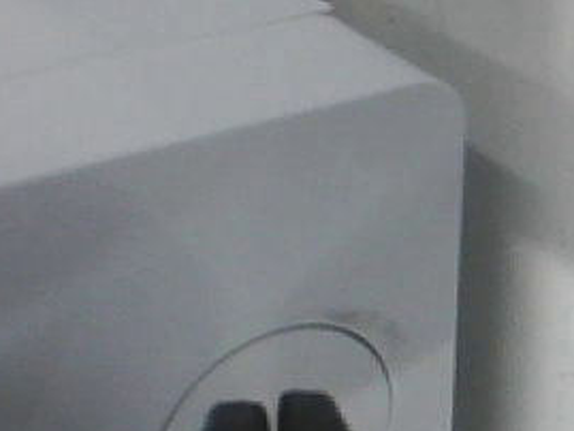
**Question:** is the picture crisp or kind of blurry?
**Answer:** kind of blurry

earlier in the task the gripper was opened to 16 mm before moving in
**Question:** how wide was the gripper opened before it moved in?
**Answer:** 16 mm

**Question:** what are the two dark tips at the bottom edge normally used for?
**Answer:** gripping things

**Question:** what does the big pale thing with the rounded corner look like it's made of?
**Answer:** it looks like smooth plastic or painted metal.

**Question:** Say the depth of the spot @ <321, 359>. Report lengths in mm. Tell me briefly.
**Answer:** About 134 millimetres from the camera.

